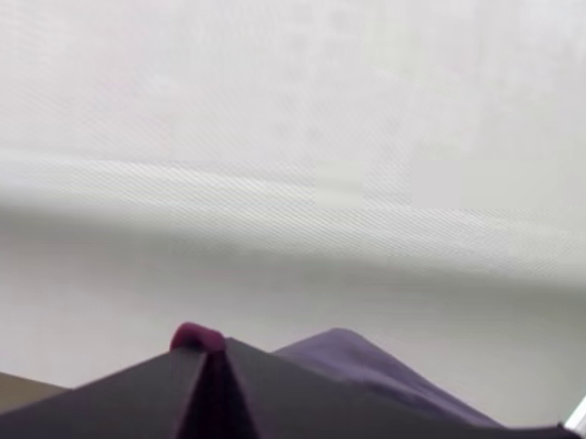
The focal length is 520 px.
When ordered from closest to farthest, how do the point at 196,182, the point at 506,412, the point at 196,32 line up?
1. the point at 196,32
2. the point at 196,182
3. the point at 506,412

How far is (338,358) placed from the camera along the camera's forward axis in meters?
0.392

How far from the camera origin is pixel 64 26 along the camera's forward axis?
0.395 m

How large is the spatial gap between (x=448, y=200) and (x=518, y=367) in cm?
27.2

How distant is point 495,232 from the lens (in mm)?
523

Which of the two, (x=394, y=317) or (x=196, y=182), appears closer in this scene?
(x=196, y=182)

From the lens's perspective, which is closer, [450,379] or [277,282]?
[277,282]

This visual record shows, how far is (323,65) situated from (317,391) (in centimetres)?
39.9

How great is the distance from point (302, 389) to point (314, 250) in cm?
44.2

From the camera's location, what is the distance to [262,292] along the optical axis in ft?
1.711

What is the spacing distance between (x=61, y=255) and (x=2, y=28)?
0.760 ft

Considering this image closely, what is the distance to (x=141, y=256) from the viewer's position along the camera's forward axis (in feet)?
1.619

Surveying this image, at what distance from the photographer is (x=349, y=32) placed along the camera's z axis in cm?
42.3

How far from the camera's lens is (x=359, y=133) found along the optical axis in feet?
1.525

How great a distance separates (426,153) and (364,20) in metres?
0.138

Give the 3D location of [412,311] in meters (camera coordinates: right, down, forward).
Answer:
(0.131, 0.099, 0.551)

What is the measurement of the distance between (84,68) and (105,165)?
0.092 metres

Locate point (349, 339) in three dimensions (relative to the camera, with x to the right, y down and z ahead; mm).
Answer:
(48, 99, 422)

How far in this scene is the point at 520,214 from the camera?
1.698 ft

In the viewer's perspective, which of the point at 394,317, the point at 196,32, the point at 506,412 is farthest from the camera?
the point at 506,412

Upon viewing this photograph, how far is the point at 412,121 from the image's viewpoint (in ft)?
1.522

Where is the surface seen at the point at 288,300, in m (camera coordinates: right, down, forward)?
(-0.004, 0.083, 0.528)
